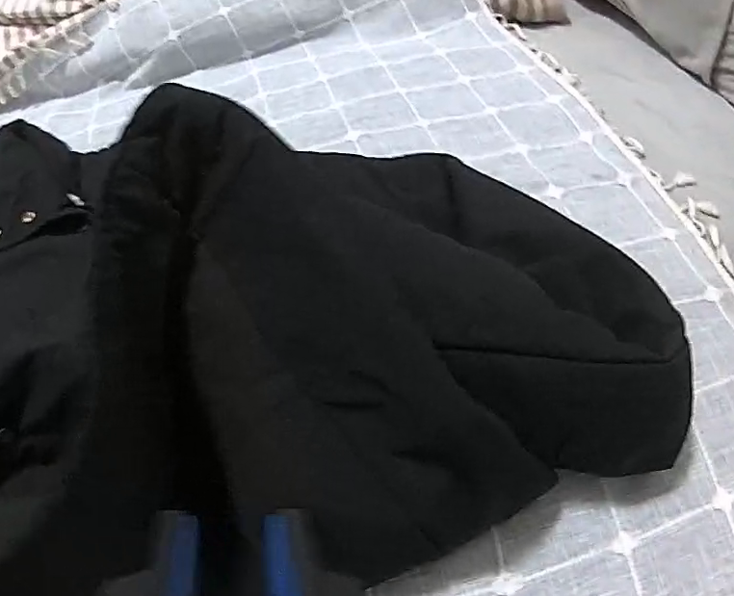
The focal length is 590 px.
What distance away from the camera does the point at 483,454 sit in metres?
0.241

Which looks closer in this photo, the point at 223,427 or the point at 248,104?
the point at 223,427

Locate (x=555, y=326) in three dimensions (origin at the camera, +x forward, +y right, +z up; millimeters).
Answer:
(249, 82, -11)

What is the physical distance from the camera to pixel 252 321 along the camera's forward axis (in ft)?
0.827

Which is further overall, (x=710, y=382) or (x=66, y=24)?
(x=66, y=24)

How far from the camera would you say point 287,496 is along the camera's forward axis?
23.4cm

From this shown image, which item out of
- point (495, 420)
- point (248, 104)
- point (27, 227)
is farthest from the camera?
point (248, 104)

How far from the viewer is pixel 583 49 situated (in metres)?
0.649

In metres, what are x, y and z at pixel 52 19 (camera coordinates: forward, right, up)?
(0.685, -0.411, 0.410)

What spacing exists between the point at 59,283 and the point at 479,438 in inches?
13.99

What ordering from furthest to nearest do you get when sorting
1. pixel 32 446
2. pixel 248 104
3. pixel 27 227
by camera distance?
pixel 248 104 → pixel 27 227 → pixel 32 446

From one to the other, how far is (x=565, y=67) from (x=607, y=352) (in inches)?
18.73

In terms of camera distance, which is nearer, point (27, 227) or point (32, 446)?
point (32, 446)

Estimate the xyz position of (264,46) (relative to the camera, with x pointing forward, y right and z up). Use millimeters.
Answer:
(707, -116, 325)

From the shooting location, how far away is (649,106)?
554 millimetres

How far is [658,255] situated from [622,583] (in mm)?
245

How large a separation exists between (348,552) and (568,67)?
58.0 centimetres

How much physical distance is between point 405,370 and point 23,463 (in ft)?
0.736

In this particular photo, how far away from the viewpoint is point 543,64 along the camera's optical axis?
1.961 ft

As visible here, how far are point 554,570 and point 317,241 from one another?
0.197 meters

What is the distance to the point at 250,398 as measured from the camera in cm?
24.4

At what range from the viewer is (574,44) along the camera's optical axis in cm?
65.9

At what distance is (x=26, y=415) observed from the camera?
292 mm
